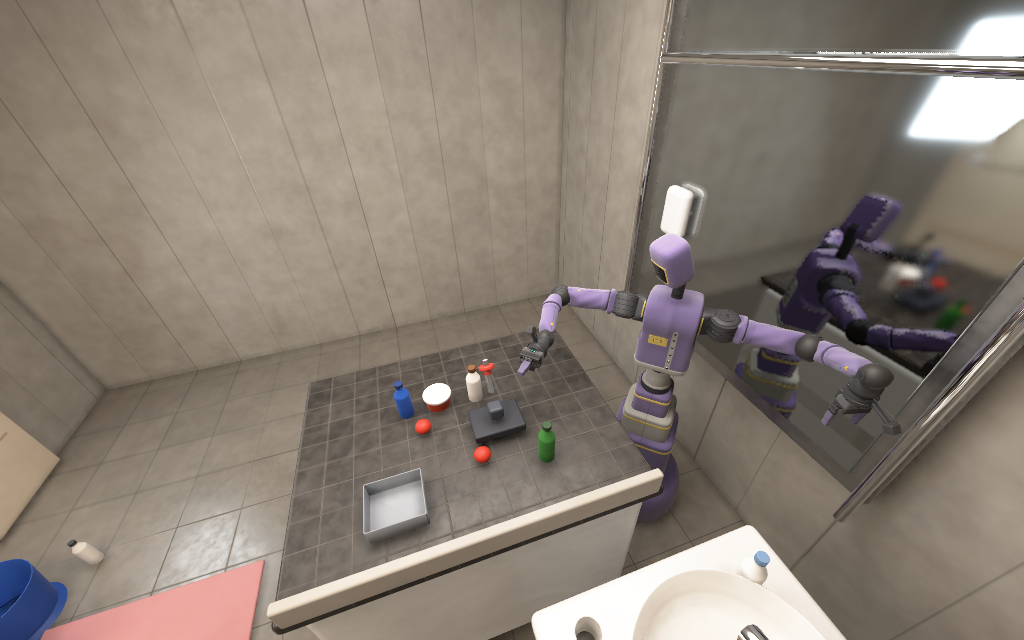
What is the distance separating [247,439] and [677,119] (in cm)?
294.5

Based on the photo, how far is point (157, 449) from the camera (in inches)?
92.91

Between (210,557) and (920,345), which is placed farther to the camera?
(210,557)

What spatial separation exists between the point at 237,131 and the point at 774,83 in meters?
2.65

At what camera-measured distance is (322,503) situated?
1159 millimetres

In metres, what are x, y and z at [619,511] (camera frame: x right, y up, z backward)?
(0.342, -0.609, -1.215)

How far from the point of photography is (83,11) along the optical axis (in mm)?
1798

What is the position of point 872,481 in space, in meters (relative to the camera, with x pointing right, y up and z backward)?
(1.068, -0.478, -1.132)

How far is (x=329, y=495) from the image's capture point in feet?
3.87

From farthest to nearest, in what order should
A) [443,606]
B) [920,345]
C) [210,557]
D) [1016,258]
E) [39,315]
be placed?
[39,315] > [210,557] > [443,606] > [920,345] > [1016,258]

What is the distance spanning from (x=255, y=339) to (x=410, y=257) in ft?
4.43

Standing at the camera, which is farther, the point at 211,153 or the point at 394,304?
the point at 394,304

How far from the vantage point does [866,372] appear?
0.94 meters

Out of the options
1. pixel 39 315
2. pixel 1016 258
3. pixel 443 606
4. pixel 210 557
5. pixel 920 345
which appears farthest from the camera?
pixel 39 315

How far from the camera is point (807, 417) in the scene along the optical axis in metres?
1.34

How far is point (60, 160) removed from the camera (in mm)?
2056

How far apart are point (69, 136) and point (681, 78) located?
305.5 cm

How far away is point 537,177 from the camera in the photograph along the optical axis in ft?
9.60

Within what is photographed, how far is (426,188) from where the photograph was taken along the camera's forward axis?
8.922 feet

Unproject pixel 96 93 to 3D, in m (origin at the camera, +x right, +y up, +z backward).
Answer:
(-2.130, 1.161, -1.959)

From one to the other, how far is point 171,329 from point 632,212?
322.6 centimetres

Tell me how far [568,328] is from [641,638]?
2.42 meters
